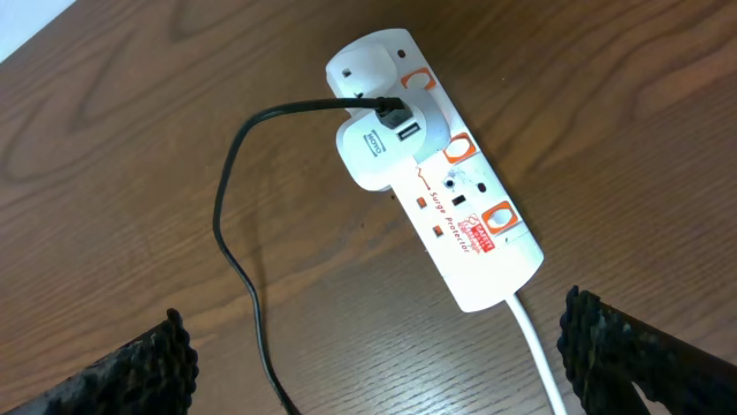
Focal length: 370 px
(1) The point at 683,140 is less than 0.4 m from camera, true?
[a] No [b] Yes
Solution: [b]
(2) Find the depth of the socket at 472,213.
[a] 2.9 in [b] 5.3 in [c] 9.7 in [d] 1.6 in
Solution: [c]
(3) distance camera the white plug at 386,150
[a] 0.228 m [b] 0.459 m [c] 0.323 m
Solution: [a]
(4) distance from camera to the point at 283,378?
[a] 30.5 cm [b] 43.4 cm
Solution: [a]
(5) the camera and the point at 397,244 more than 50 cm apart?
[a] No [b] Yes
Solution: [a]
